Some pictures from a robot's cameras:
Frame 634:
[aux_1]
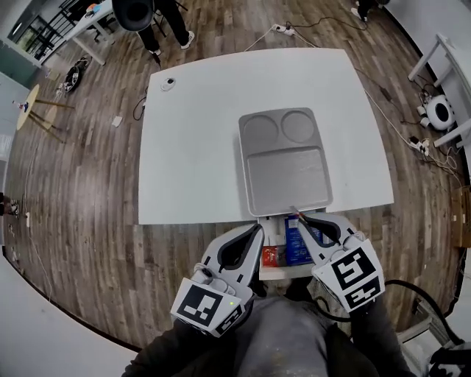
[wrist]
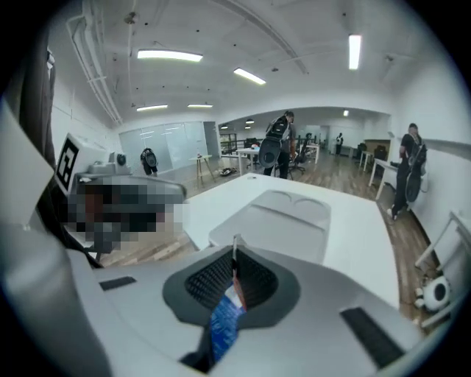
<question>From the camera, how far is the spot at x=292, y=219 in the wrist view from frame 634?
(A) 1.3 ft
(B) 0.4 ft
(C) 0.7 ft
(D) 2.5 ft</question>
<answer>(C)</answer>
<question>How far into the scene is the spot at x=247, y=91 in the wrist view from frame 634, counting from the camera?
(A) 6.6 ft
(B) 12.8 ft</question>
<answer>(B)</answer>
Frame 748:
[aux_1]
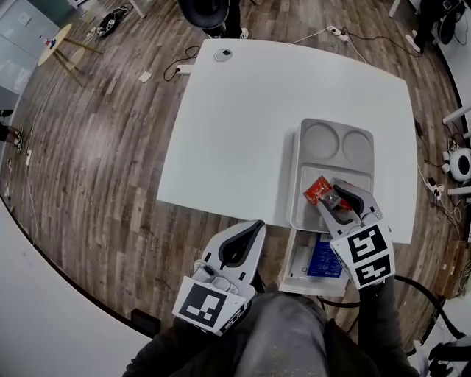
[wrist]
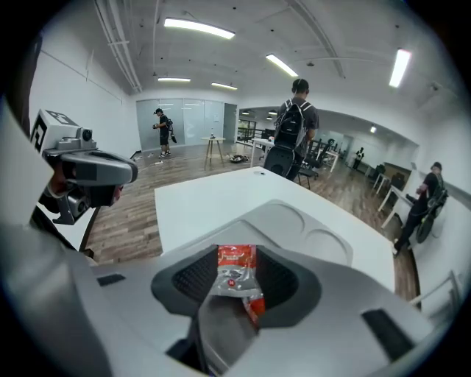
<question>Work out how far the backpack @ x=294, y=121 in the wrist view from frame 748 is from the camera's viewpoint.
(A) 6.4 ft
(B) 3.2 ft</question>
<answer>(B)</answer>
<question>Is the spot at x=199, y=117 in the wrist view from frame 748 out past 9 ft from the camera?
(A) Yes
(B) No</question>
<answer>(A)</answer>
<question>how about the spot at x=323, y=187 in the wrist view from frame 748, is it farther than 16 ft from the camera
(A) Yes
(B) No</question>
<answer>(B)</answer>
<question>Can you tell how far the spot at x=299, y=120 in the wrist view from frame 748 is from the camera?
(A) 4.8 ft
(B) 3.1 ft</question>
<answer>(B)</answer>
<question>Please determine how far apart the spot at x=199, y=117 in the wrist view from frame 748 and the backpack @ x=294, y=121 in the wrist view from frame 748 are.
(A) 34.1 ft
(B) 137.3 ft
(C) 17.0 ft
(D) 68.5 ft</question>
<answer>(C)</answer>
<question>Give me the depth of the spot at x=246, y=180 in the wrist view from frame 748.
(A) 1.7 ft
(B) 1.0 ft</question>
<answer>(A)</answer>
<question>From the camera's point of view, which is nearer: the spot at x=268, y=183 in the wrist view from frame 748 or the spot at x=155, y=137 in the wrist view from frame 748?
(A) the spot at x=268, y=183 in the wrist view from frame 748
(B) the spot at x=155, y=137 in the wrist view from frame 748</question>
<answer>(A)</answer>
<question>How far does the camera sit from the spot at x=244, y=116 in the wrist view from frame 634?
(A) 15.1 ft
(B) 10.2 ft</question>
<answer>(A)</answer>
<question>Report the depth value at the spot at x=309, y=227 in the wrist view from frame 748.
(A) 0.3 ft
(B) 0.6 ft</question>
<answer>(B)</answer>
